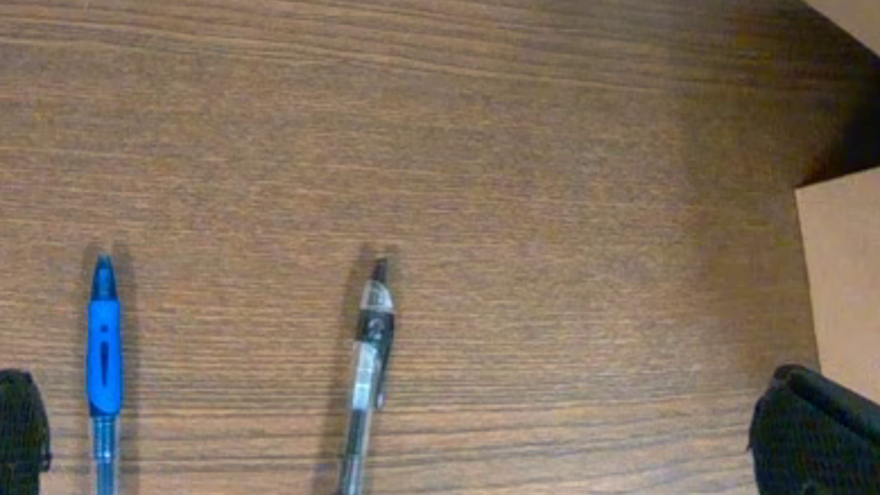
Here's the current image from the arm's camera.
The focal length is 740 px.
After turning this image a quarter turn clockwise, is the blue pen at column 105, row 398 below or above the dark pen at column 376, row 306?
above

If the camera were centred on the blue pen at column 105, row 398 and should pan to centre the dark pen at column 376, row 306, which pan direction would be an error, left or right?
left

